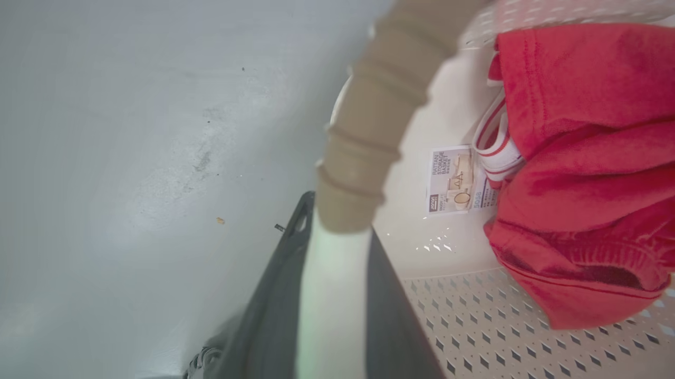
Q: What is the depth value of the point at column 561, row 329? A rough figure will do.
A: 0.20 meters
